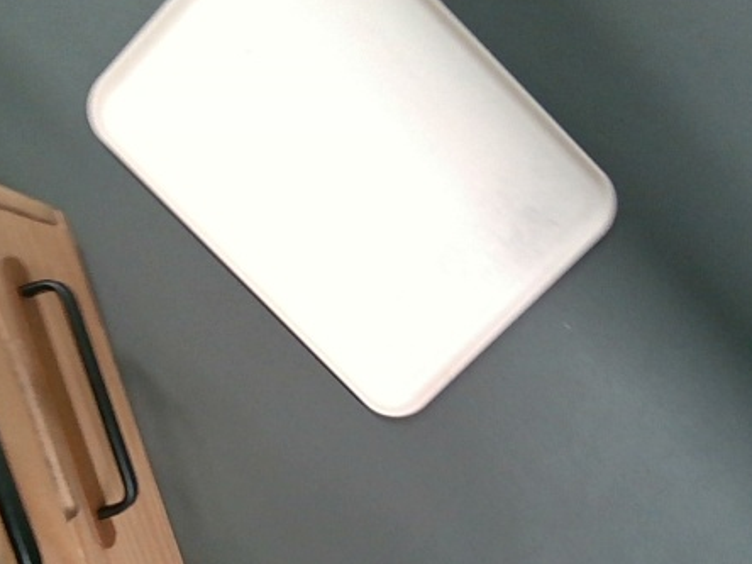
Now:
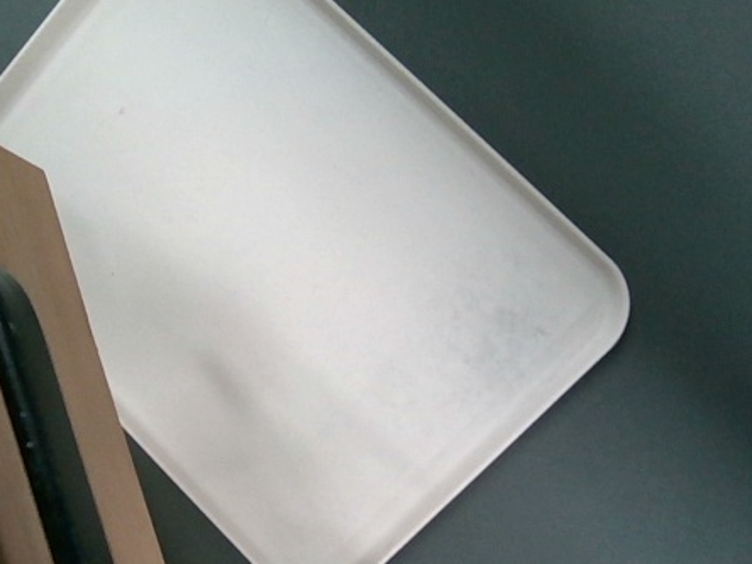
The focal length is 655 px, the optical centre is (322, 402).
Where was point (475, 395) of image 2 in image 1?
[507, 267]
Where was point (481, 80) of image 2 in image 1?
[520, 40]
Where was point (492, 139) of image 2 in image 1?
[525, 84]
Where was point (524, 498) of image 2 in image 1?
[537, 340]
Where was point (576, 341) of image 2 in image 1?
[577, 229]
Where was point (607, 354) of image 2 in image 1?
[597, 239]
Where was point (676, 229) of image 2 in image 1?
[646, 153]
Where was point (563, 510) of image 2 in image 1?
[563, 348]
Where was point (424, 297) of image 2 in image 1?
[474, 196]
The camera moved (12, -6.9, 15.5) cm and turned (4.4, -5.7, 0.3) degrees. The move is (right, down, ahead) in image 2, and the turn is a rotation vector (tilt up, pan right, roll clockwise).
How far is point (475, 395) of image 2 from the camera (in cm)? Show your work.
Match in image 1: (507, 267)
Lens distortion: small
Corrected for the turn = (507, 267) rotated by (-4.4, 5.7, -0.3) degrees = (576, 314)
Disparity in x = 576 - 475 = 101 px
Pixels from centre = 576 - 322 = 254 px
Depth = (focal length * move right - pixels from centre * move ahead) / disparity = (655 * 12 - 254 * 15.5) / 101 = (7860 - 3937) / 101 = 3923 / 101 = 38.8 cm
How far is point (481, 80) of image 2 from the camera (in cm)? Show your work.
Match in image 1: (520, 40)
Lens distortion: small
Corrected for the turn = (520, 40) rotated by (-4.4, 5.7, -0.3) degrees = (582, 91)
Disparity in x = 582 - 481 = 101 px
Pixels from centre = 582 - 322 = 260 px
Depth = (focal length * move right - pixels from centre * move ahead) / disparity = (655 * 12 - 260 * 15.5) / 101 = (7860 - 4030) / 101 = 3830 / 101 = 37.9 cm
